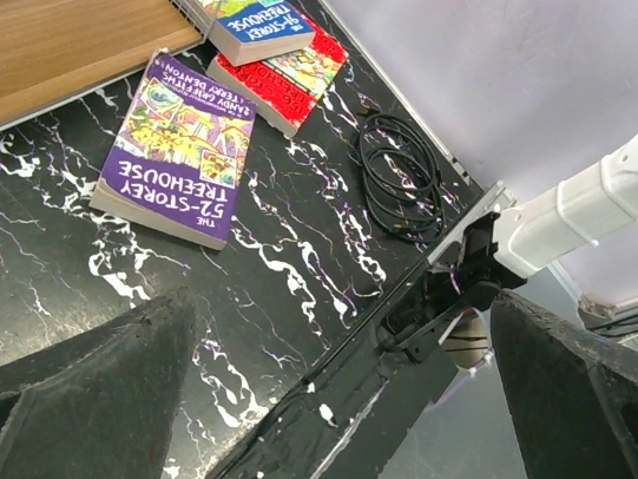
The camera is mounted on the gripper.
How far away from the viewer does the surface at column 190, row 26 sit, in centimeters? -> 63.4 centimeters
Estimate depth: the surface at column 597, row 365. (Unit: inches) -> 3.4 inches
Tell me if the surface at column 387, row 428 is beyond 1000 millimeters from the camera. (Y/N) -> N
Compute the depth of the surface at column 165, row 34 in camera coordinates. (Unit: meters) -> 0.608 meters
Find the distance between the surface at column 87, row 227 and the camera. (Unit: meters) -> 0.483 meters
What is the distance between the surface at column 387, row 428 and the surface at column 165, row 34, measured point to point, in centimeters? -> 51.7 centimeters
